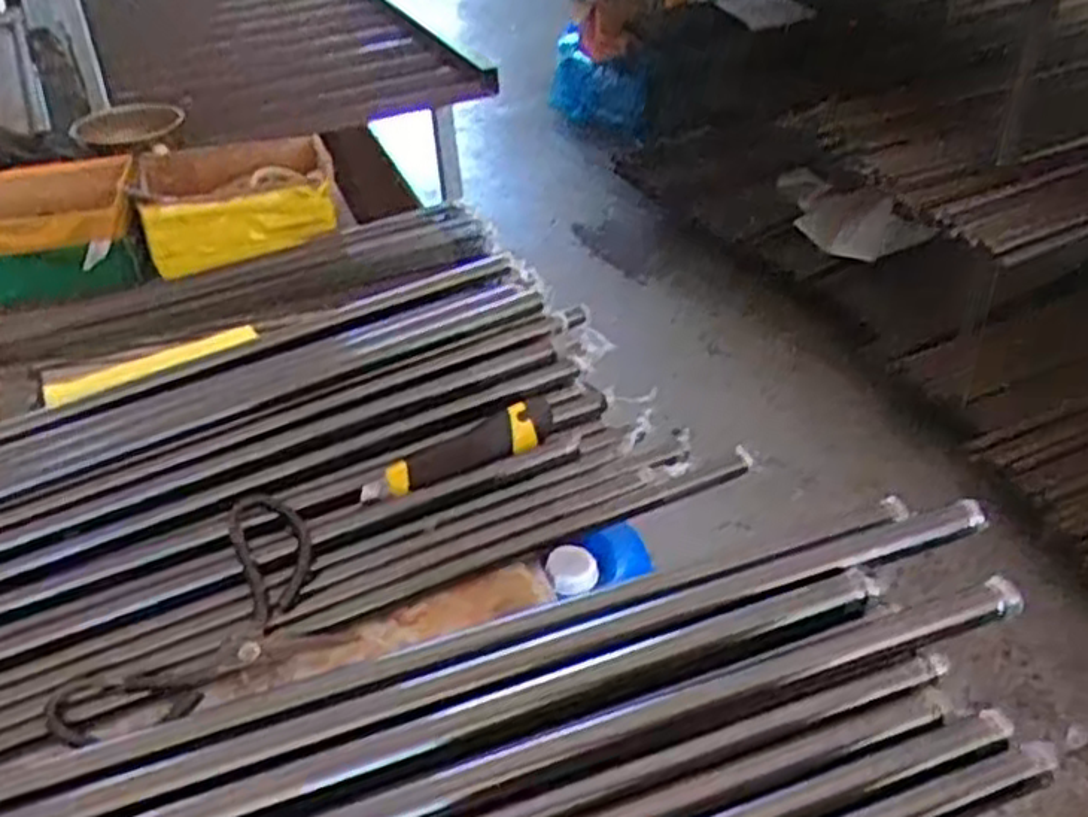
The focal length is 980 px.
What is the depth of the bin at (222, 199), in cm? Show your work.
Edge pixels: (139, 222), (335, 172)
Real size ≈ 23.1 cm
Size in the image = √((335 - 139)² + (222 - 172)²) = 202 px
Depth = focal length · real size / size in the image = 980 · 23.1 / 202 = 112.1 cm
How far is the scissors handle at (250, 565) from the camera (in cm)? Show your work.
Edge pixels: (237, 501), (270, 630)
Real size ≈ 9.2 cm
Size in the image = √((270 - 237)² + (630 - 501)²) = 133 px
Depth = focal length · real size / size in the image = 980 · 9.2 / 133 = 67.8 cm
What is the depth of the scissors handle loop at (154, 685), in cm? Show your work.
Edge pixels: (45, 724), (203, 676)
Real size ≈ 10.2 cm
Size in the image = √((203 - 45)² + (724 - 676)²) = 165 px
Depth = focal length · real size / size in the image = 980 · 10.2 / 165 = 60.6 cm
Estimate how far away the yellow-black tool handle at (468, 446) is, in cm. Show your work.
Edge pixels: (363, 504), (552, 410)
Real size ≈ 16.5 cm
Size in the image = √((552 - 363)² + (504 - 410)²) = 211 px
Depth = focal length · real size / size in the image = 980 · 16.5 / 211 = 76.6 cm
